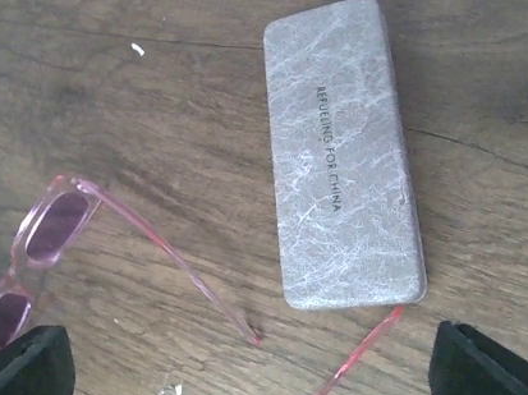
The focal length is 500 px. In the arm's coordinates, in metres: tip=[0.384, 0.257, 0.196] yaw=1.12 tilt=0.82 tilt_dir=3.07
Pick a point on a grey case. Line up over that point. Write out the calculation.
Grey case: at (345, 205)
Where the gripper would land: (379, 340)
Gap right in the picture: about -0.007 m
Gap up in the picture: about 0.062 m
Picture right, in the arm's axes = (cos(yaw), sin(yaw)) = (cos(1.12), sin(1.12)) = (0.436, 0.900)
Picture up, in the arm's axes = (-sin(yaw), cos(yaw)) = (-0.900, 0.436)
Move = gap right * picture right + gap up * picture up = -0.007 * (0.436, 0.900) + 0.062 * (-0.900, 0.436) = (-0.059, 0.021) m
New position = tip + move = (0.384, 0.257) + (-0.059, 0.021) = (0.325, 0.278) m
Length of the move = sqrt((-0.059)^2 + 0.021^2) = 0.063 m
Lined up before moving (within 0.02 m)? 0.063 >= 0.02, so no
